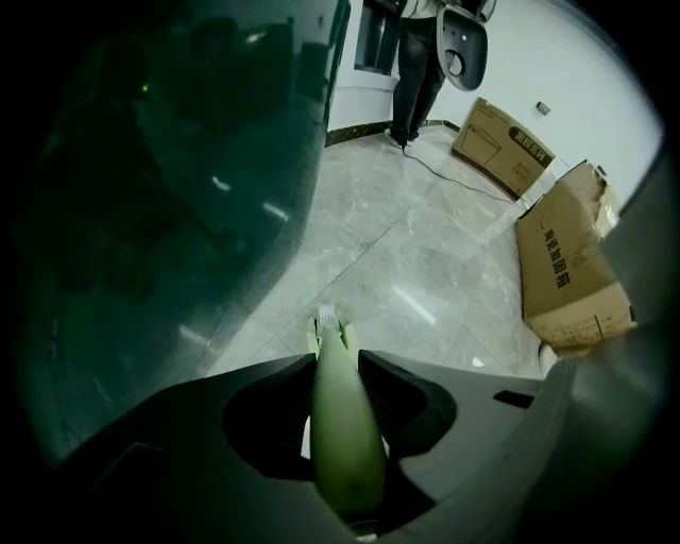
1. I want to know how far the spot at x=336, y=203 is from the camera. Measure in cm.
Maybe 59.8 centimetres.
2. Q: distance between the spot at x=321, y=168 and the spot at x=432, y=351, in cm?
Around 86.4 centimetres.
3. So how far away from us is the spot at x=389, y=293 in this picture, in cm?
Depth: 46.4 centimetres.
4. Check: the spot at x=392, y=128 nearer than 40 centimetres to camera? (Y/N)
N.
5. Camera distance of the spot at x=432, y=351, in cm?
The spot at x=432, y=351 sits about 40.3 centimetres away.
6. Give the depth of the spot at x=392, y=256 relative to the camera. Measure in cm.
Close to 52.0 centimetres.
